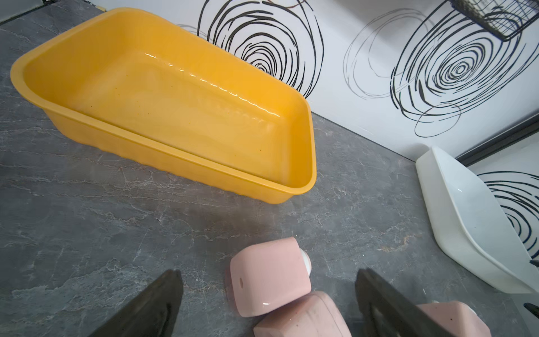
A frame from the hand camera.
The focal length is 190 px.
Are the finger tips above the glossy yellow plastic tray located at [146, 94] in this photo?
No.
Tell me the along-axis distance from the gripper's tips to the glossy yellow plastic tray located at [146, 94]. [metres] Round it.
Approximately 0.27 metres.
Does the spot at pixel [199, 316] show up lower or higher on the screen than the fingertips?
Lower.
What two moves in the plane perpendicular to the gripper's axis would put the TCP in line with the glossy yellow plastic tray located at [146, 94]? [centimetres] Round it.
20 centimetres left; 5 centimetres up.
